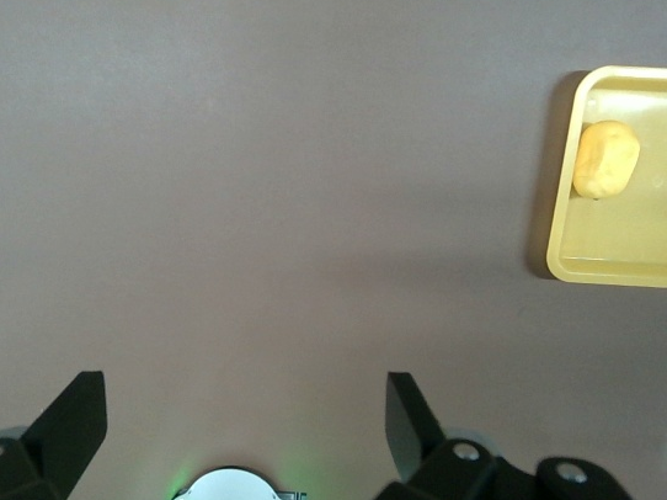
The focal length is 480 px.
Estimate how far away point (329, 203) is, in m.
0.613
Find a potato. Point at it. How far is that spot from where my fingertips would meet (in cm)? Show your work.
Where the fingertips would meet: pixel (247, 403), depth: about 16.4 cm
Potato: pixel (608, 153), depth: about 55.1 cm
Ahead = object depth - fingertip depth = 55.1 - 16.4 = 38.7 cm
Right of the fingertips: about 39.7 cm
Down from the fingertips: about -14.4 cm
Total distance = sqrt(ahead^2 + right^2 + down^2) = sqrt(38.7^2 + 39.7^2 + (-14.4)^2) = 57.3 cm
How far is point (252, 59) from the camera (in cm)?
58.1
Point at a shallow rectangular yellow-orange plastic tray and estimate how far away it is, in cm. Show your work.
Position in the image: (611, 239)
Edge pixels: (606, 67), (606, 282)
Apparent span = 282 - 67 = 215 px
Actual span: about 26.2 cm
Distance from the camera = focal length * actual span / apparent span = 480 * 26.2 / 215 = 58.5 cm
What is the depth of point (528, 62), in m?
0.569
